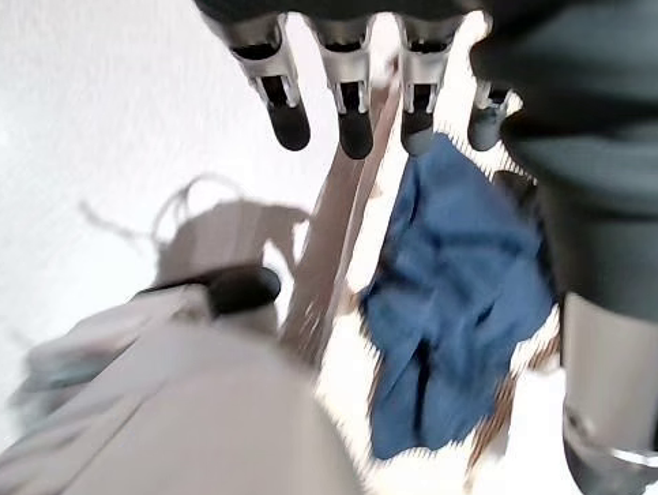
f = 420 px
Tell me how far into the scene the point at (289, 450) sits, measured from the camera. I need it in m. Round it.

0.13 m.

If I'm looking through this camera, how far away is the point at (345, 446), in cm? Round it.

15 cm.

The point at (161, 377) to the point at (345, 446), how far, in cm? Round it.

8 cm.

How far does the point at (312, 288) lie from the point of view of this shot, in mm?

594 mm.

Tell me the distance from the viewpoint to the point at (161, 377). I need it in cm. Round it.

17 cm.

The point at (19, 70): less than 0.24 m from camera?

Nope.

